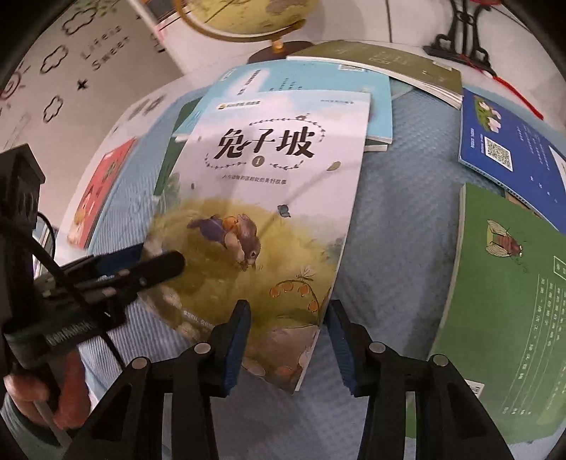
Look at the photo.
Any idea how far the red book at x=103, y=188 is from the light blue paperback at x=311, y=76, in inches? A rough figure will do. 15in
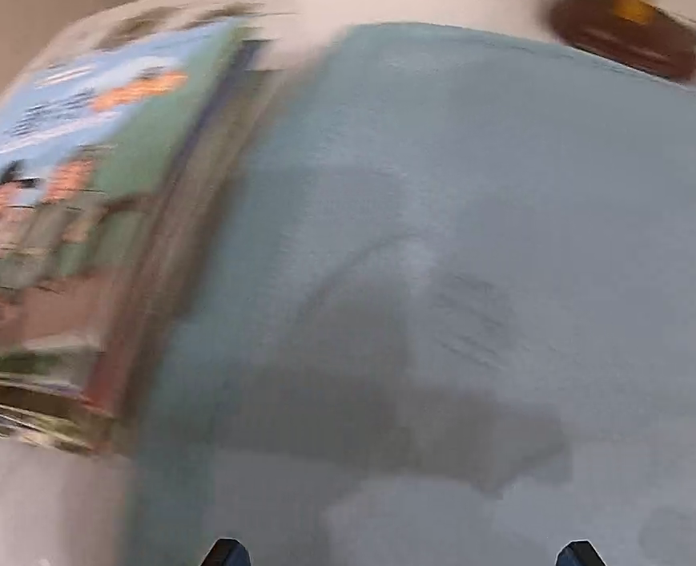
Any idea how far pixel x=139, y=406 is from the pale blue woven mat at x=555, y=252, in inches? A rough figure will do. 7in
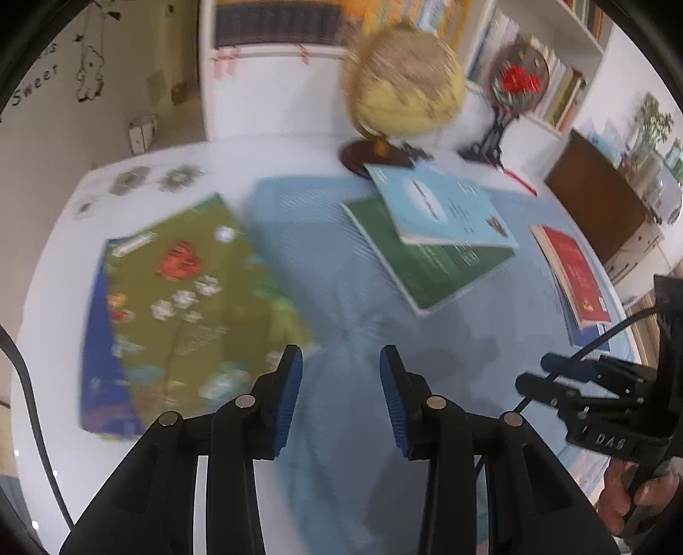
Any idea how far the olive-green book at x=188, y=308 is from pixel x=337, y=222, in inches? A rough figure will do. 8in
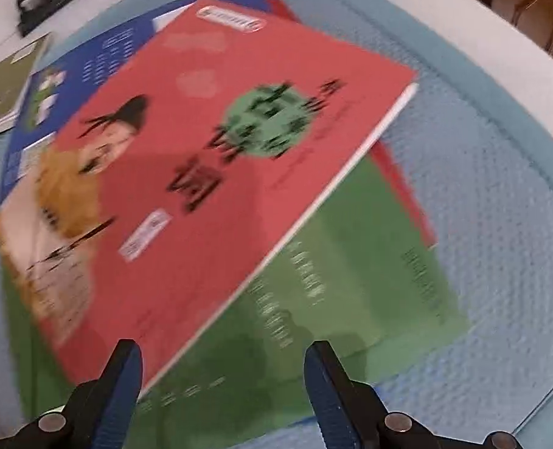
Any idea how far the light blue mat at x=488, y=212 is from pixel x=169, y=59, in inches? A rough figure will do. 8in
